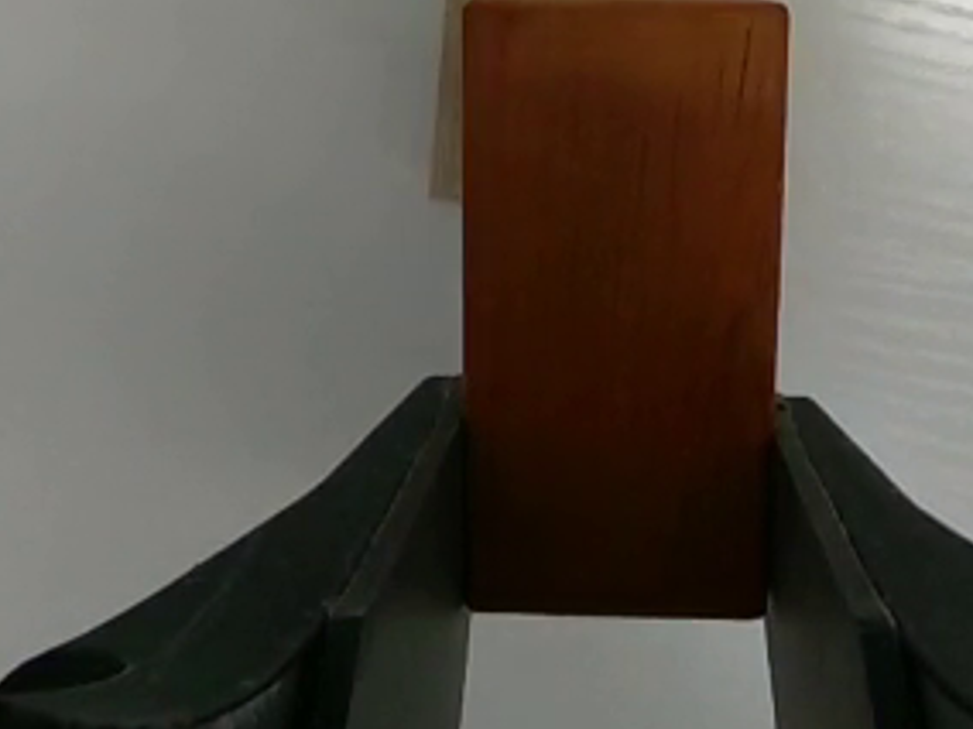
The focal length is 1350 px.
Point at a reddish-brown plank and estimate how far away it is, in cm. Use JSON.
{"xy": [621, 114], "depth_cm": 12.4}
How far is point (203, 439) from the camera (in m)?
0.281
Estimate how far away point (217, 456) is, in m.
0.282
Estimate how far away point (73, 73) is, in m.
0.268
